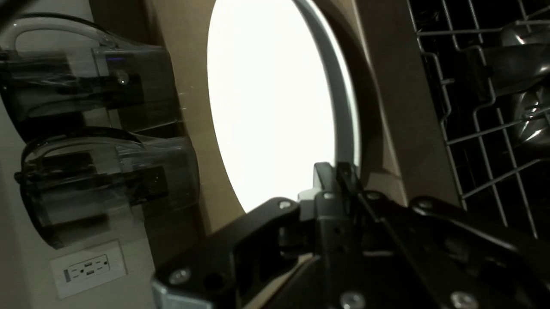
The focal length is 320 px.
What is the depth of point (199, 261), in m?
0.091
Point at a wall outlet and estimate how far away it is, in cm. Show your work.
Pixel: (90, 267)
Edges: (82, 250), (94, 286)
Apparent size = √((94 − 82)² + (286 − 250)²) = 38 px
True size ≈ 7.7 cm
Depth = focal length × true size ÷ apparent size = 320 × 7.7 ÷ 38 = 64.8 cm
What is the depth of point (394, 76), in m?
0.171
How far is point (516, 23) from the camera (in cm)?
30.4
